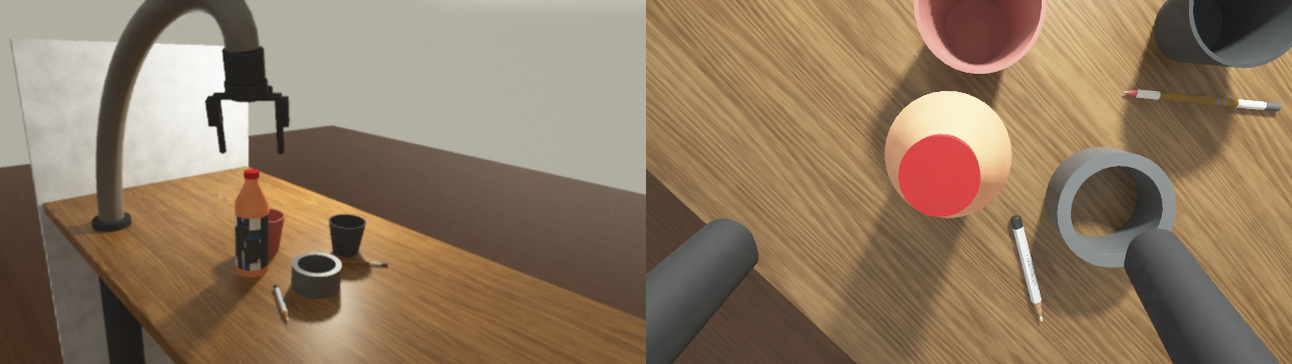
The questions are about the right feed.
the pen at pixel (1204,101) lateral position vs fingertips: 8.3 in right
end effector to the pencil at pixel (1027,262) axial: 8.3 in
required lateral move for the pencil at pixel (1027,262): right
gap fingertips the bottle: 1.7 in
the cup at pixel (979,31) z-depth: 13.0 in
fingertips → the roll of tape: 11.6 in
